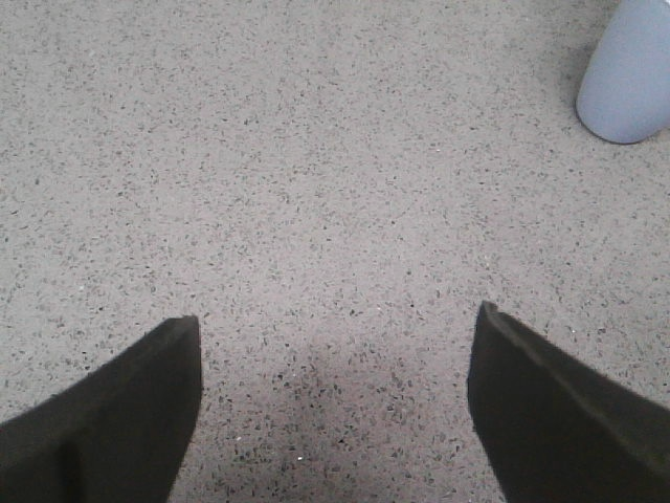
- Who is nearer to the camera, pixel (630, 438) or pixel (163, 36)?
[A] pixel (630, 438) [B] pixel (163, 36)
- A
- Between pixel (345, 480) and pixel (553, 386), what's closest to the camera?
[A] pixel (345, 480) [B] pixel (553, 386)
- B
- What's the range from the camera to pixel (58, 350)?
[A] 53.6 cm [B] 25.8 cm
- B
